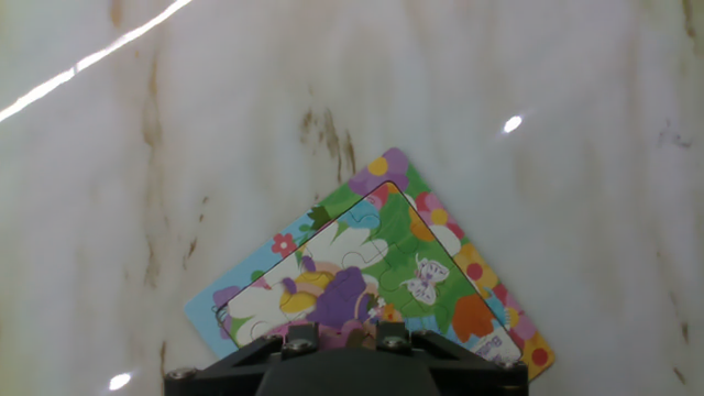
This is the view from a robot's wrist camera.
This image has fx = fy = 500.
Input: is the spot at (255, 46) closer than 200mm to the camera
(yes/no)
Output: No.
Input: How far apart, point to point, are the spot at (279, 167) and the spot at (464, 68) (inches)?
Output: ~4.7in.
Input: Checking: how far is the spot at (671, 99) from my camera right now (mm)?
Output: ~288mm.
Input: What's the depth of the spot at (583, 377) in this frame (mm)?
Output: ~280mm.
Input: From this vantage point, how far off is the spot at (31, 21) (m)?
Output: ~0.279m.
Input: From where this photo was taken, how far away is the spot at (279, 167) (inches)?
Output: ~11.0in.
